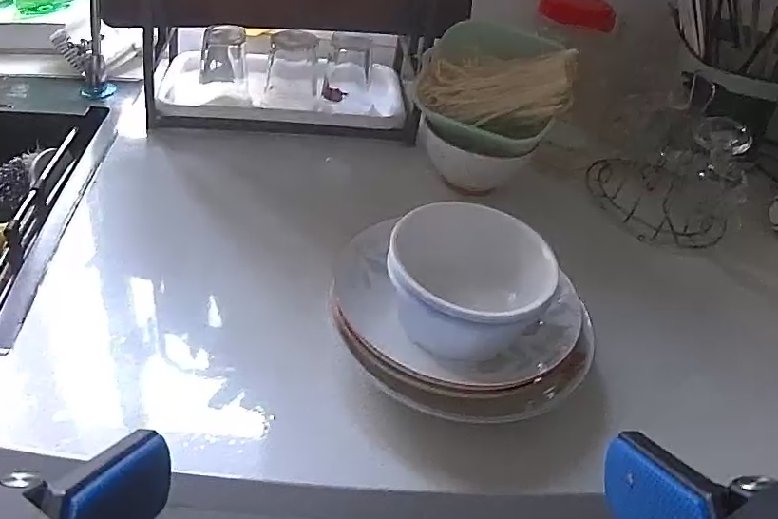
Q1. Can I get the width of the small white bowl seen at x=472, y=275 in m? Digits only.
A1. 0.117

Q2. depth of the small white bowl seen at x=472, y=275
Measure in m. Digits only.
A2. 0.536

